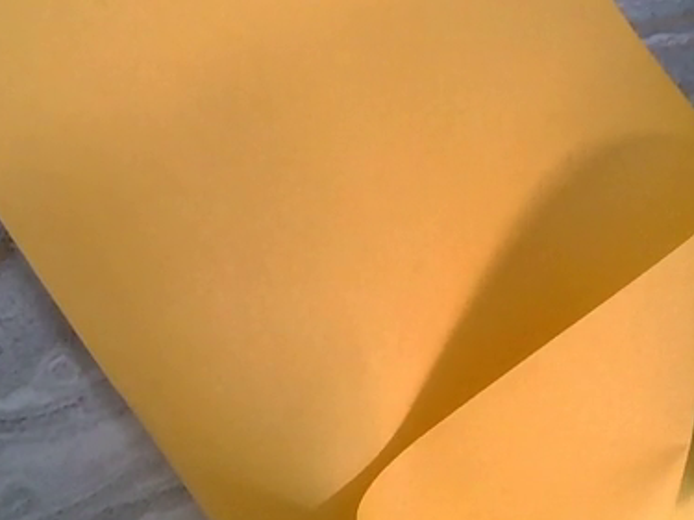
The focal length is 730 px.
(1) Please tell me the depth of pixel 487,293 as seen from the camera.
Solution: 10.5 cm
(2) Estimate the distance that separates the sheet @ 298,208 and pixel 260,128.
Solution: 1.1 cm
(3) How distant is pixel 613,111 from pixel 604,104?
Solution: 0.2 cm
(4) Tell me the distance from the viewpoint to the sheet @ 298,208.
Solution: 9.5 cm
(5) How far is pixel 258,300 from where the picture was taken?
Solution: 9.3 cm
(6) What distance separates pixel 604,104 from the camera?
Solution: 11.4 cm
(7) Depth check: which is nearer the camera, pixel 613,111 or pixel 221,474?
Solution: pixel 221,474
